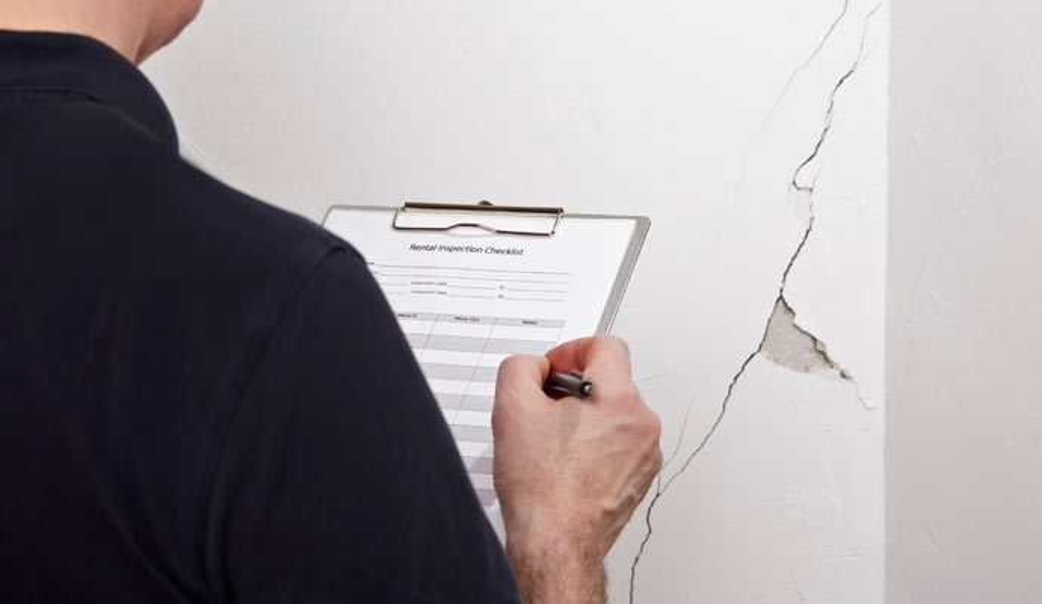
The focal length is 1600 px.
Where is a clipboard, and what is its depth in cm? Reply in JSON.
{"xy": [490, 295], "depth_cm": 110.8}
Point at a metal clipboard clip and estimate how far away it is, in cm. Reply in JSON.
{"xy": [479, 209], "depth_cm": 115.6}
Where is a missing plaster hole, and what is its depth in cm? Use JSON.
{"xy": [796, 345], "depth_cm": 137.8}
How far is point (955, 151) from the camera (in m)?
1.229
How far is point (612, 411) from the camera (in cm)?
101.2
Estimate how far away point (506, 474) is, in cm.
99.6
